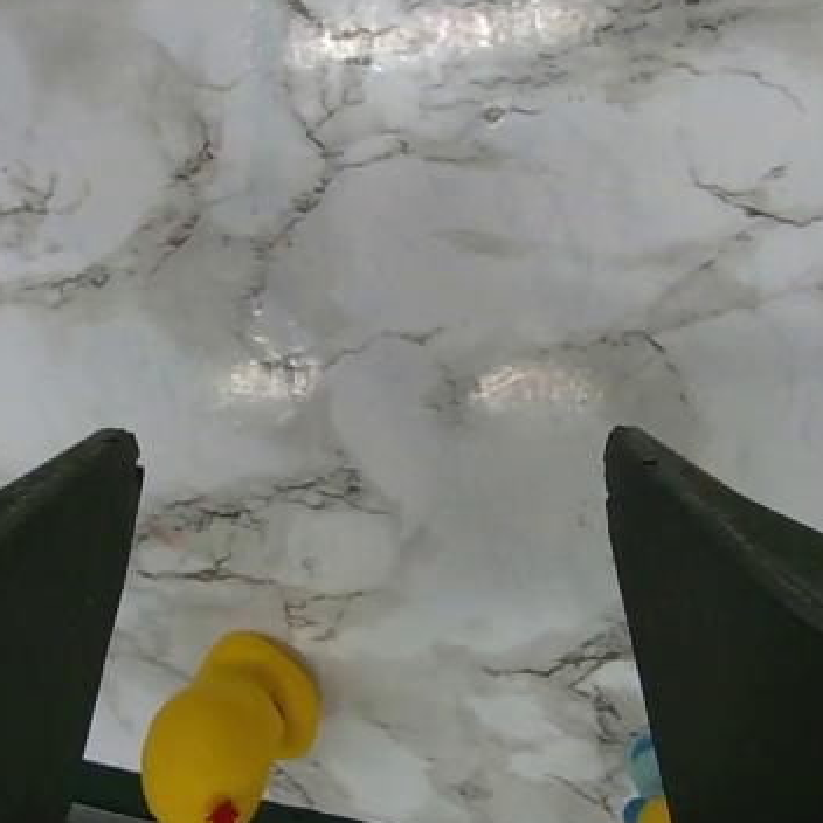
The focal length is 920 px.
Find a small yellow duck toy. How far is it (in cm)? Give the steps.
Pixel: (246, 714)
Edge pixels: (160, 819), (296, 656)
Span in the image = √((296 − 160)² + (819 − 656)²) = 212 px
Physical span ≈ 5.7 cm
Depth = focal length × physical span / span in the image = 920 × 5.7 / 212 = 24.7 cm
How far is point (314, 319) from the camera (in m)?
0.25
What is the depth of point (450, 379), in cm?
24.3
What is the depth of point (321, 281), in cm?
24.8
